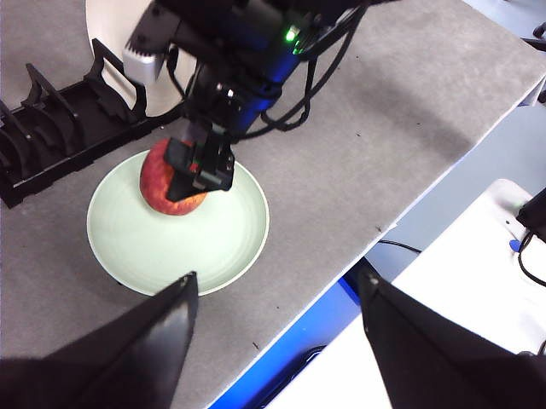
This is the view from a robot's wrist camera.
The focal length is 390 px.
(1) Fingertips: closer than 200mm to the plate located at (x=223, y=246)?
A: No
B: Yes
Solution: A
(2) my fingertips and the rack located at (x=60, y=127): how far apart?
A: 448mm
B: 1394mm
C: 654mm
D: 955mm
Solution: A
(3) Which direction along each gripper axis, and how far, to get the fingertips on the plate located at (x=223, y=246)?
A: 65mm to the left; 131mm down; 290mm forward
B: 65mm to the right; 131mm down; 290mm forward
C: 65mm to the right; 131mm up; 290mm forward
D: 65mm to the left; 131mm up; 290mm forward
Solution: A
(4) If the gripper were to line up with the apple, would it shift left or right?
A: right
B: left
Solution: B
